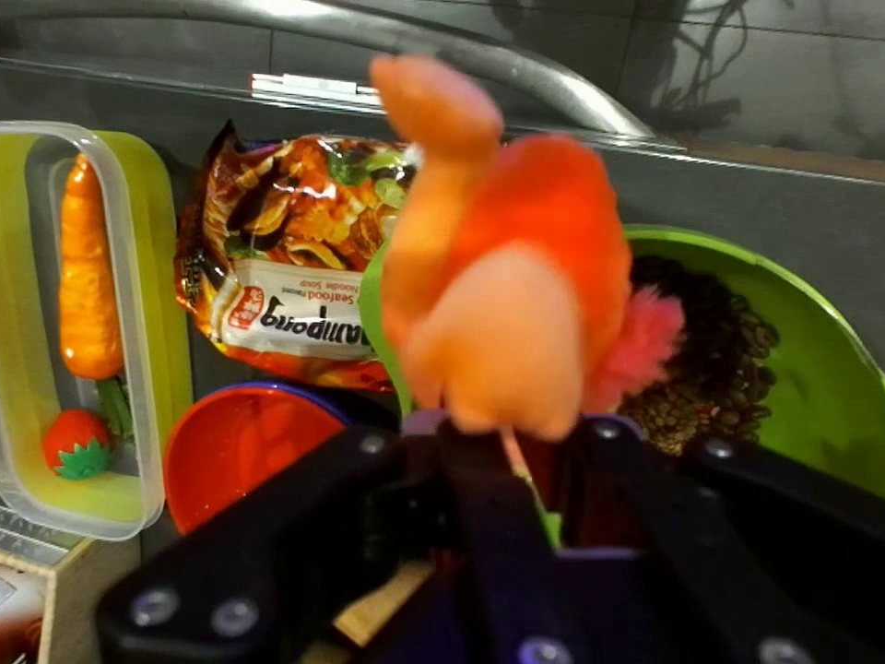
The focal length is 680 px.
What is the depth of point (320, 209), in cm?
32.7
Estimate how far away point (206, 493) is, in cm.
41.4
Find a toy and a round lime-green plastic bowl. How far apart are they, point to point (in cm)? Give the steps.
Toy: at (76, 444), depth ≈ 42.1 cm
Round lime-green plastic bowl: at (838, 422), depth ≈ 28.4 cm
Gap across the image ≈ 38.3 cm
Depth gap = 42.1 - 28.4 = 13.7 cm
Straight-line distance = √(gap across the image² + depth gap²) = √(38.3² + 13.7²) = 40.7 cm
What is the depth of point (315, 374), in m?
0.35
